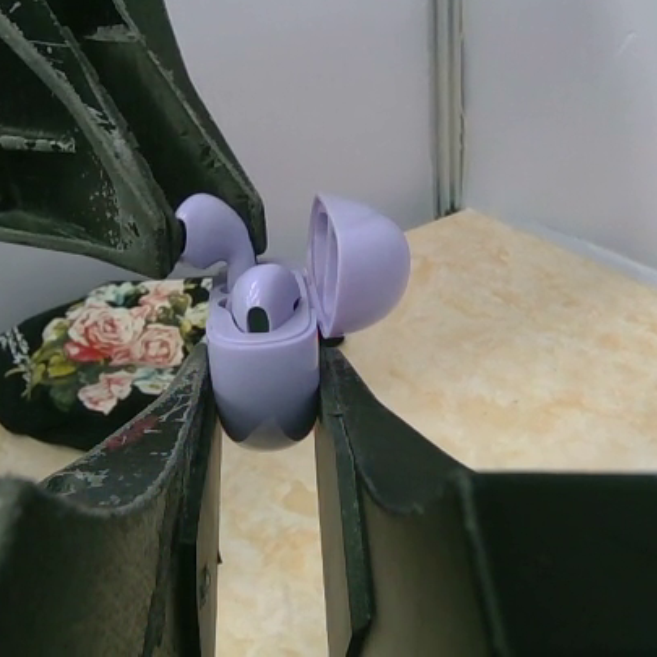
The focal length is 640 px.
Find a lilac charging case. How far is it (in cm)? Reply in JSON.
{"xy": [352, 279], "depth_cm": 10.9}
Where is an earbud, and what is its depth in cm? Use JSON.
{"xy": [216, 231], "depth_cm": 12.6}
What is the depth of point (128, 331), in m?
0.654
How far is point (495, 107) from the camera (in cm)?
84.3
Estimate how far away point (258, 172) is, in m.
0.811
